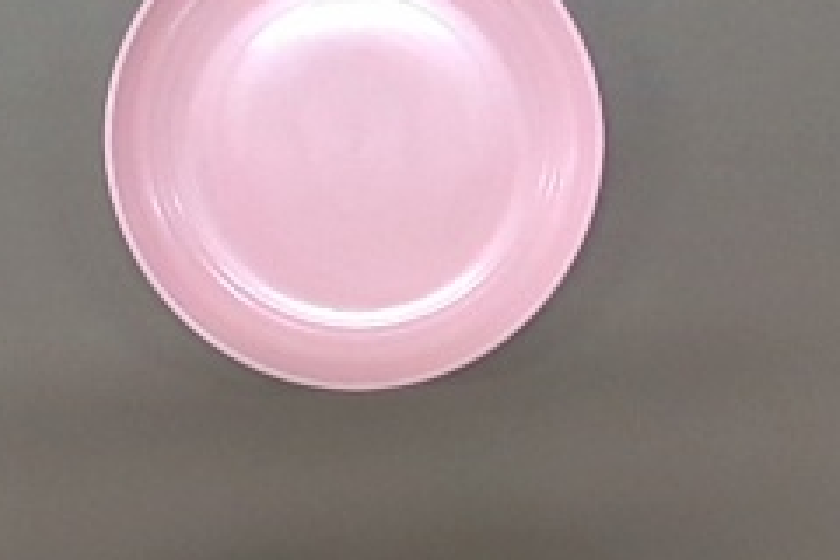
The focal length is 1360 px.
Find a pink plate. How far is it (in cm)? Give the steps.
Position in the image: (355, 106)
Edge pixels: (106, 140), (600, 140)
Size in pixels = 600 - 106 = 494 px
Real size ≈ 19.6 cm
Depth = focal length · real size / size in pixels = 1360 · 19.6 / 494 = 54.0 cm
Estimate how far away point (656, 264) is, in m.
0.575
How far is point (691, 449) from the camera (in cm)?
59.2
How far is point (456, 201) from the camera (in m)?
0.561
